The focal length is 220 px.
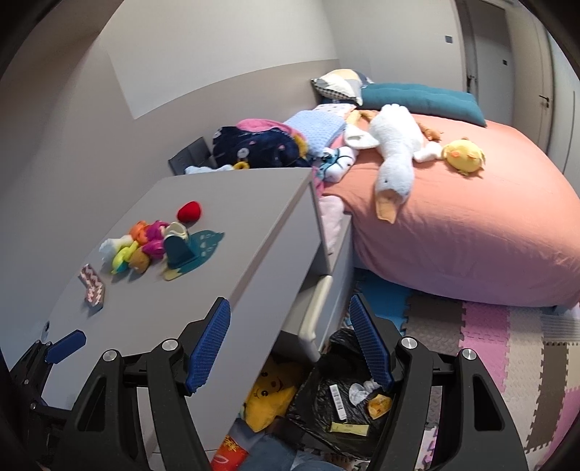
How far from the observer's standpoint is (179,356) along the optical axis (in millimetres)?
69

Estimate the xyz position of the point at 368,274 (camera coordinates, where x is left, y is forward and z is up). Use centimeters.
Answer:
(-38.9, 105.2, -15.5)

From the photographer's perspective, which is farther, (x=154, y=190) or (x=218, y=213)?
(x=154, y=190)

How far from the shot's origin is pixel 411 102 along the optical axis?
127.4 cm

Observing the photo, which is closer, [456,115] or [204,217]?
[204,217]

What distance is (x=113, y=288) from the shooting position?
29.0cm

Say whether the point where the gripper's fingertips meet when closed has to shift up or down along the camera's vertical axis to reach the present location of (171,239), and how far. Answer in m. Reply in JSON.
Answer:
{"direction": "up", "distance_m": 0.042}

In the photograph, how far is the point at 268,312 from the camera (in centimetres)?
32.0

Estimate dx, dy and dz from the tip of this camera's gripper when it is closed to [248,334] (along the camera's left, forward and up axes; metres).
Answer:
(0.058, 0.147, -0.084)

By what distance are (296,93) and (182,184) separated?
3.806 feet

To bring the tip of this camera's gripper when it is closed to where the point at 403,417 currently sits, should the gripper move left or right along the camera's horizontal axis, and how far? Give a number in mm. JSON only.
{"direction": "right", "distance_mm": 30}

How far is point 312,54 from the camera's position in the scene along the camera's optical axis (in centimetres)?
135.0

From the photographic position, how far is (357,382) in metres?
0.690

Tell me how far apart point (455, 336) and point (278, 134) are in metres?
1.046

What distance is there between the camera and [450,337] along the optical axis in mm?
704

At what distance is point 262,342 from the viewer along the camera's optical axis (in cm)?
31.6

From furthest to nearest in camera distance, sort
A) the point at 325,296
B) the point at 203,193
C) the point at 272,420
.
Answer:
the point at 272,420 → the point at 325,296 → the point at 203,193

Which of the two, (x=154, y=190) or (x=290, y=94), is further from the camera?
(x=290, y=94)

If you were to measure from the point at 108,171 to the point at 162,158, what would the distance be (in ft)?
0.627

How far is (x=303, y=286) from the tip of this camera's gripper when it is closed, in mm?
474

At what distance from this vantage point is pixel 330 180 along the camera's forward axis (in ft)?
2.628

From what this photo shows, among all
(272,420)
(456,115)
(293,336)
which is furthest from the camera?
(456,115)

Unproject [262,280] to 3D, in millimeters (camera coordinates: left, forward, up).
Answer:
(37, 292, -50)

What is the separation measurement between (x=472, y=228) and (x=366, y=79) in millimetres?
1795

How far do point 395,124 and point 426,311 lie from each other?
859 millimetres

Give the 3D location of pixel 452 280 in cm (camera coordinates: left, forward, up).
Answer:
(-66.2, 72.6, -15.3)

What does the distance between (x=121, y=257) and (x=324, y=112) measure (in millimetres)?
1127
